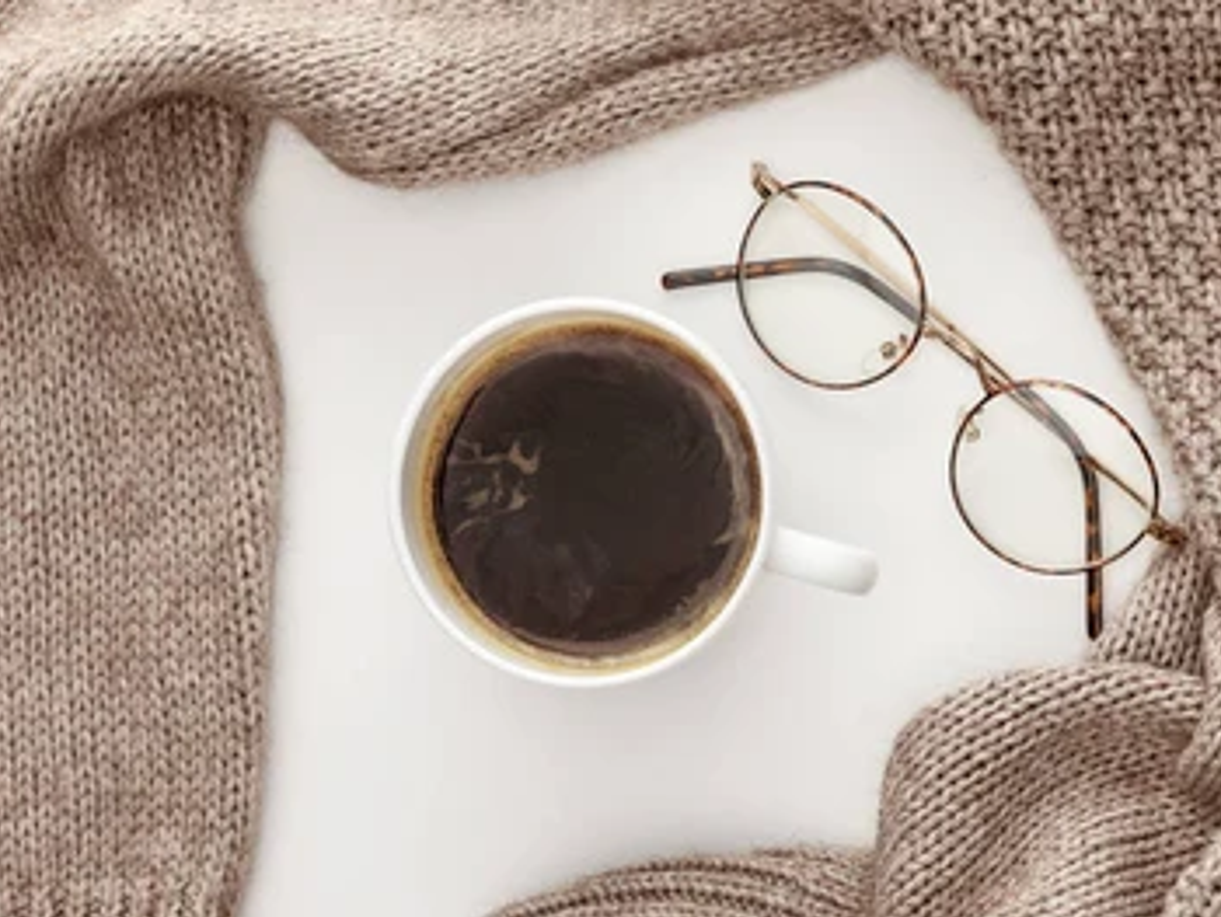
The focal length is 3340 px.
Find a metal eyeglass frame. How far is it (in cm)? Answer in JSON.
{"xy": [968, 350], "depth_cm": 81.2}
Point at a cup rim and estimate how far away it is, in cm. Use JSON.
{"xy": [409, 465], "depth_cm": 77.1}
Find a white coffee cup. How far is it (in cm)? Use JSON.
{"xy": [545, 660], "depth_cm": 77.9}
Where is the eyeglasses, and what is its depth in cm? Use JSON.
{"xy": [1002, 444], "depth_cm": 81.3}
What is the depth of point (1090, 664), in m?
0.800
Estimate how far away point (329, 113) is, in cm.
81.0
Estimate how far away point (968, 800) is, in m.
0.799
